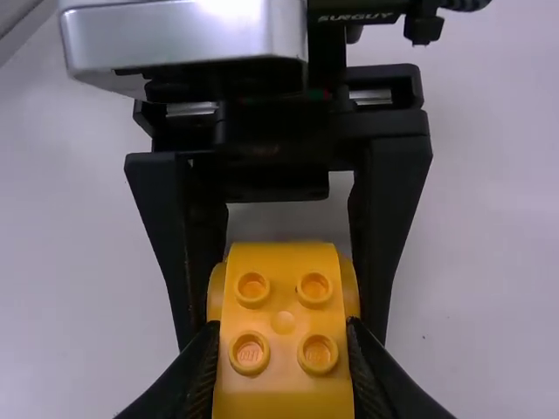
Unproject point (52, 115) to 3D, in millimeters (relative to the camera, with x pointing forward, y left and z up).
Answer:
(252, 169, 73)

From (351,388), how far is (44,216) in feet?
0.626

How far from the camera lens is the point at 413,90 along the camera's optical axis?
0.364ft

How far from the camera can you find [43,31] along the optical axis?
0.346 meters

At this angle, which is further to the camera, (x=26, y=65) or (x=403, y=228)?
(x=26, y=65)

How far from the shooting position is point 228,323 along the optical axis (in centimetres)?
8.6

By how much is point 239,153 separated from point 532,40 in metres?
0.282

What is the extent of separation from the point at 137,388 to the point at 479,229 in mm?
166

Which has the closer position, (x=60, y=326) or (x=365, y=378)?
(x=365, y=378)

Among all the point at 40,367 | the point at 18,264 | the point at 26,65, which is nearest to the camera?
the point at 40,367

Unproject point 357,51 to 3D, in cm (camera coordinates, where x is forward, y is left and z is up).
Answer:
(27.3, -6.2, 13.0)

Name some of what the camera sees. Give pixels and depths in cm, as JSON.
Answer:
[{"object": "studded block assembly", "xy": [283, 323], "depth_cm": 8.6}]

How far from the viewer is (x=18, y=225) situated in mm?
188

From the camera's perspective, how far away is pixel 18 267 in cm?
17.1

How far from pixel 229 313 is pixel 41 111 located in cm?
26.0

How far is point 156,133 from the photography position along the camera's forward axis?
0.362 ft

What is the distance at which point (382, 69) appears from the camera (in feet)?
0.370

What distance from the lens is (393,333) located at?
0.137 metres
